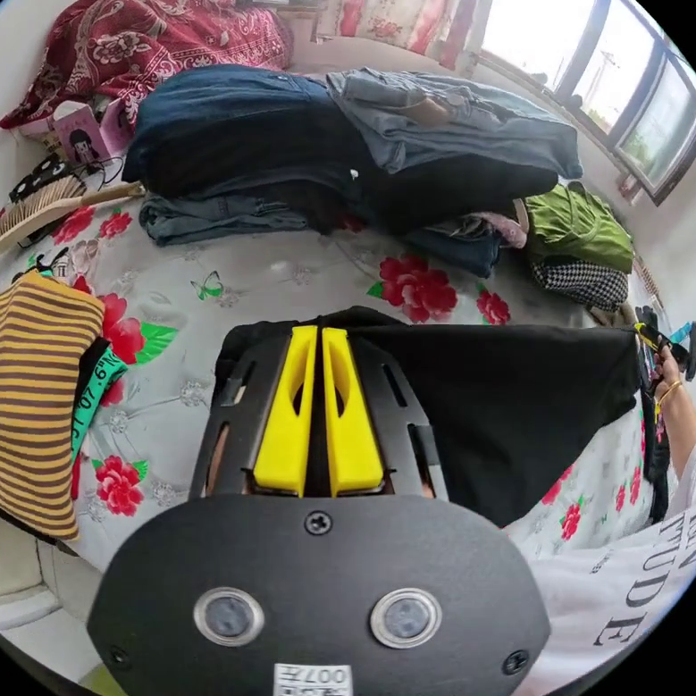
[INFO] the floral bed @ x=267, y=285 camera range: 44 centimeters
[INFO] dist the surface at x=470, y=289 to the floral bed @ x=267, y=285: 46 centimeters
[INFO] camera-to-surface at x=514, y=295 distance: 58 centimeters
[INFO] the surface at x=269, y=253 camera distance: 46 centimeters
